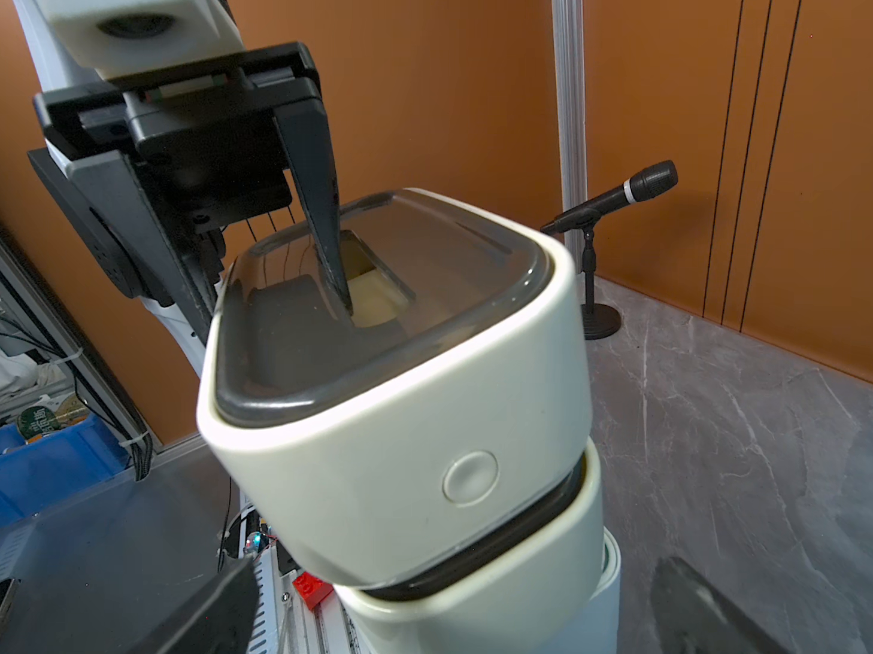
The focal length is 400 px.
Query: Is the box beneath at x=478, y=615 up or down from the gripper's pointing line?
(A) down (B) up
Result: (A) down
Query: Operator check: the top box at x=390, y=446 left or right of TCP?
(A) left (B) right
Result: (A) left
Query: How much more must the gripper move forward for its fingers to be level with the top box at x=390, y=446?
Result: 1.4 cm
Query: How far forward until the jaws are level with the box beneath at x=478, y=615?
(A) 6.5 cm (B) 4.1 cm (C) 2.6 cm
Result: (C) 2.6 cm
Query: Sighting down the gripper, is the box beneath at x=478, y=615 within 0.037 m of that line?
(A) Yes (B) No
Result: (B) No
